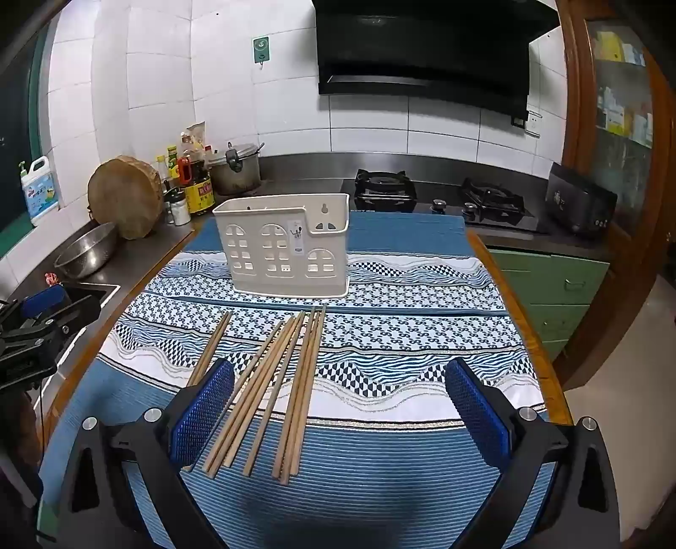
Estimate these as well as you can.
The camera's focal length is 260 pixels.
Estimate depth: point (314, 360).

306 millimetres

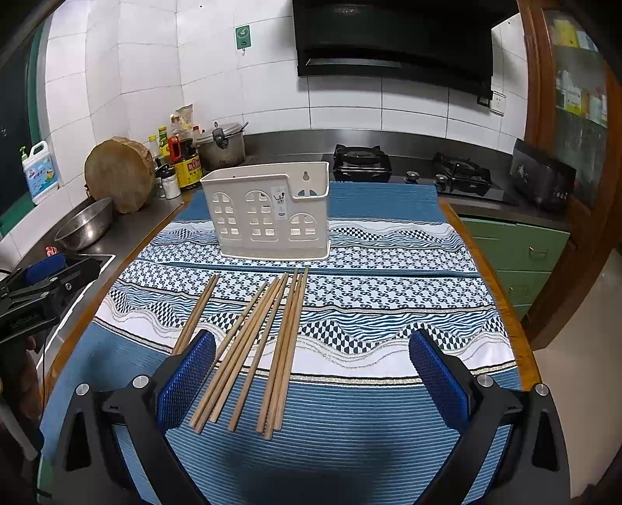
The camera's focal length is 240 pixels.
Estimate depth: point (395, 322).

284 millimetres

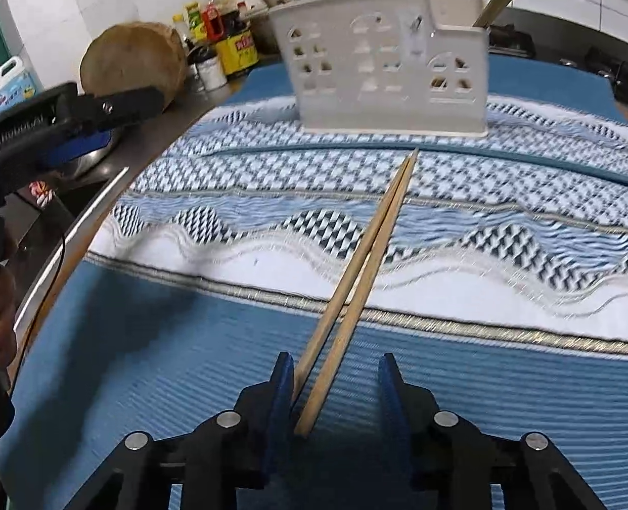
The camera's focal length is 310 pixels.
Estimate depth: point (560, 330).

127 millimetres

